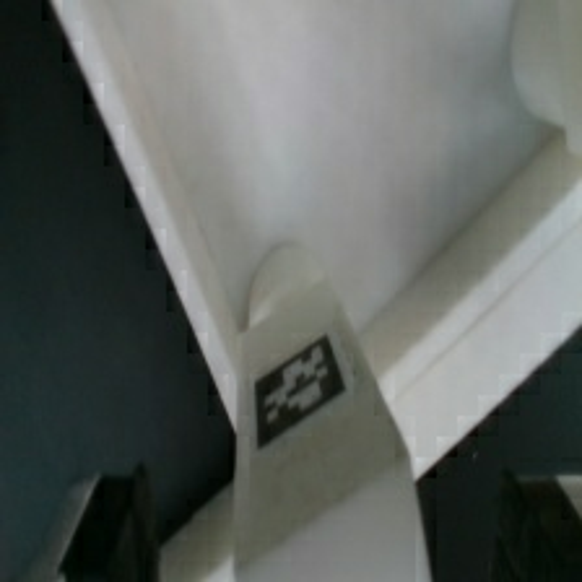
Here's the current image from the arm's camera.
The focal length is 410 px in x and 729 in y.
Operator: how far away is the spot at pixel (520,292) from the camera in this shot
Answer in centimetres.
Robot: 14.1 centimetres
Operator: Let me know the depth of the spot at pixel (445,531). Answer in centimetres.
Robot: 19.3 centimetres
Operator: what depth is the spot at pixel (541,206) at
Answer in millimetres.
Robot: 141 millimetres
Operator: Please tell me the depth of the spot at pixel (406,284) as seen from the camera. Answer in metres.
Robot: 0.165 metres
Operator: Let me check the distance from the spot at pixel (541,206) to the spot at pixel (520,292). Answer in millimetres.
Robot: 18 millimetres
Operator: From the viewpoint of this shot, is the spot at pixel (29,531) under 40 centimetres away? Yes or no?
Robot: yes
